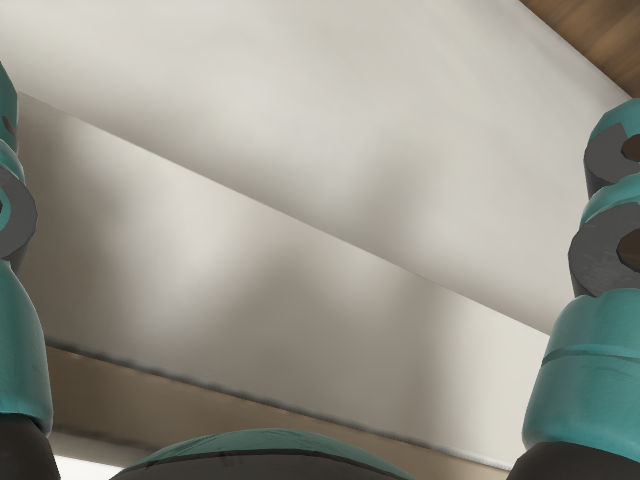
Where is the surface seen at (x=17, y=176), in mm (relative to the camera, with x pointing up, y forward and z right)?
(11, 84, -53)

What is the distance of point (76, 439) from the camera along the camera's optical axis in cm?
8.9

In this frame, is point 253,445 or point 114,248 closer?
point 253,445

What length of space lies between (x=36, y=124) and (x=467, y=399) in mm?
143

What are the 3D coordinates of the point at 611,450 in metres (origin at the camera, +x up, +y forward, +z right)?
(-0.024, 0.055, 0.034)

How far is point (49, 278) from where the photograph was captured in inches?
3.89

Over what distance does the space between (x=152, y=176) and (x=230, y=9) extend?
24.3cm

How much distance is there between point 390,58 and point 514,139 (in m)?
0.169

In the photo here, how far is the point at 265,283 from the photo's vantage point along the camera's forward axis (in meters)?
0.130

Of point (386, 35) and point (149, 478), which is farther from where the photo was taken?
point (386, 35)

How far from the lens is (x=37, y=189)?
107 millimetres

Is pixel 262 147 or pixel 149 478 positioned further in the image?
pixel 262 147

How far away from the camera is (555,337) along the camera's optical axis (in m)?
0.071

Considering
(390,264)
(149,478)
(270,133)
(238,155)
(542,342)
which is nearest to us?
(149,478)

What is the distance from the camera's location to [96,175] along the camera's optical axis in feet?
0.386

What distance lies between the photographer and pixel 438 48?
0.521m

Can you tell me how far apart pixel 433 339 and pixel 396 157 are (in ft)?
0.698

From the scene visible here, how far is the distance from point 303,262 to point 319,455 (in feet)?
0.359

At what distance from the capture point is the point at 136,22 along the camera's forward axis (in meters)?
0.264

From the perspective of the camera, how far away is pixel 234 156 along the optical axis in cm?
25.2

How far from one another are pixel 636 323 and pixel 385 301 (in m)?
0.093

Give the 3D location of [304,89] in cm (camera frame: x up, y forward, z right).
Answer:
(10.2, 32.5, -1.1)

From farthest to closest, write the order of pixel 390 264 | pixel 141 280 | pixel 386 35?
1. pixel 386 35
2. pixel 390 264
3. pixel 141 280
